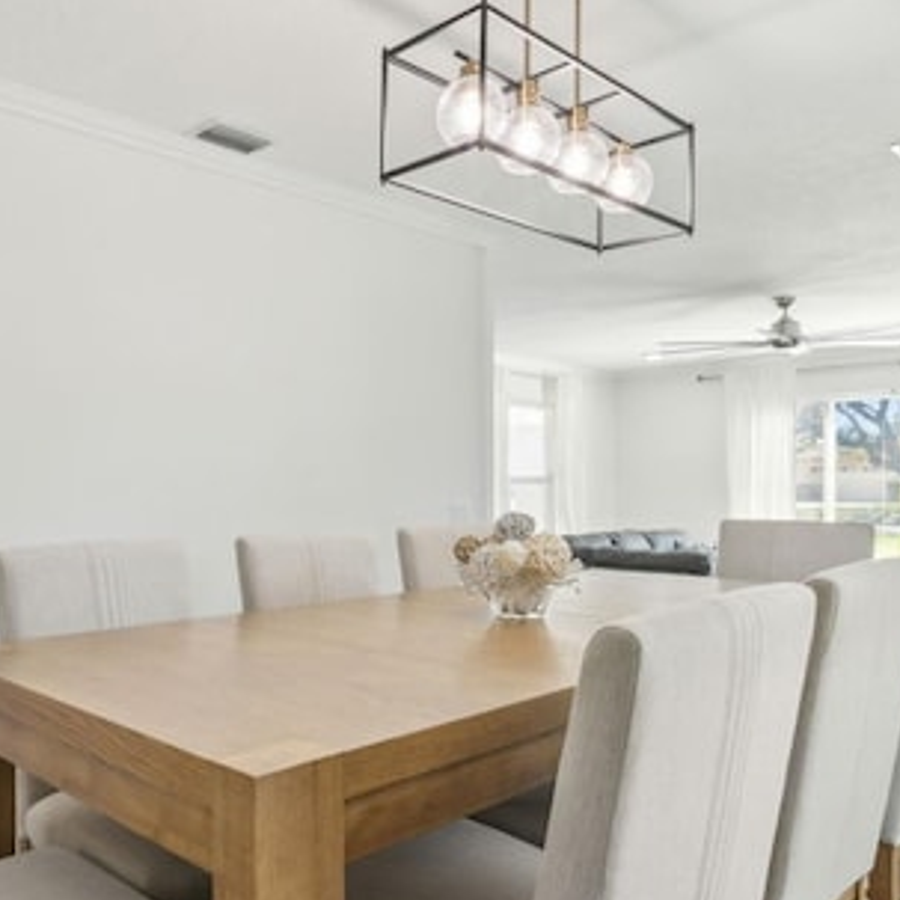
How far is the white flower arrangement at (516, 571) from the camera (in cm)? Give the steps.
Opposite edges: (460, 537), (541, 615)
Real size ≈ 24.9 cm
Apparent size = √((541 − 460)² + (615 − 537)²) = 112 px
Focal length ≈ 910 px
Distance from the camera = focal length × real size / apparent size = 910 × 24.9 / 112 = 202.3 cm
